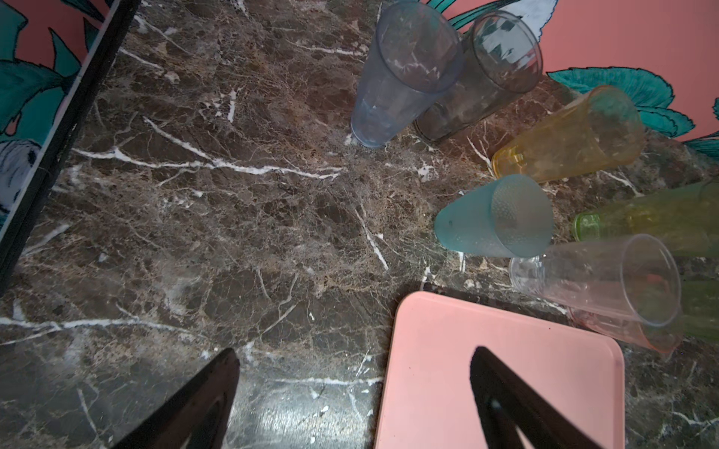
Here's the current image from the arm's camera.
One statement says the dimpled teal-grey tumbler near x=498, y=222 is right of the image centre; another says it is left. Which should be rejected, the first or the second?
the second
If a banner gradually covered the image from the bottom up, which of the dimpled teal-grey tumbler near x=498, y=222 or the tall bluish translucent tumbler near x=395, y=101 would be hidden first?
the dimpled teal-grey tumbler
